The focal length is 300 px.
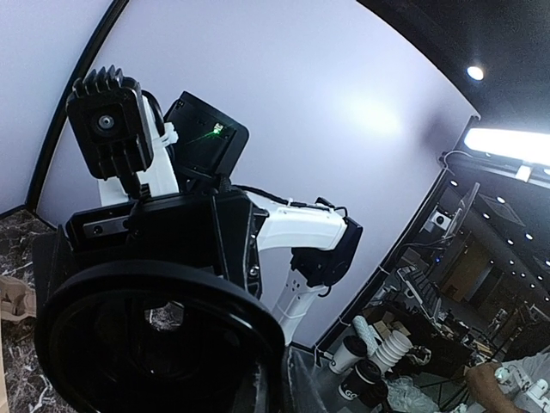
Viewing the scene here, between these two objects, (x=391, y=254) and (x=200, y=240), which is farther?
(x=391, y=254)

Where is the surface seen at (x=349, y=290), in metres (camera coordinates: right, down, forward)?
(0.240, 0.243, 0.824)

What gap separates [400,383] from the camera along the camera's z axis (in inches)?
92.71

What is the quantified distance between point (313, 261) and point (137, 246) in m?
0.350

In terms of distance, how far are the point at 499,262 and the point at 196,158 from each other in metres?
5.508

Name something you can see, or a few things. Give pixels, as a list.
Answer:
- lid (155,335)

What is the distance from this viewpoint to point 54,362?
74 mm

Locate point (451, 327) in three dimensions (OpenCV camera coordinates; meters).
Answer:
(2.367, 1.540, 3.074)

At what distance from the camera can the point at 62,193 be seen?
729mm

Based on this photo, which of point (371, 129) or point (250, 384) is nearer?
point (250, 384)

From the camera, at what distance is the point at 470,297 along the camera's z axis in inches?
157.65

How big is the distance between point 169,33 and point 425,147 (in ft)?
2.429

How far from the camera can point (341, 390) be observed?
29.00 inches

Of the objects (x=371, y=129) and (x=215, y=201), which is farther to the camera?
(x=371, y=129)

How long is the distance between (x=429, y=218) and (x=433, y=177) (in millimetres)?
116

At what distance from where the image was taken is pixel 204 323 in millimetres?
97

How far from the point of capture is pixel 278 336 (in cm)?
8.4

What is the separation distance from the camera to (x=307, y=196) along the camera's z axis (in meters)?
0.748
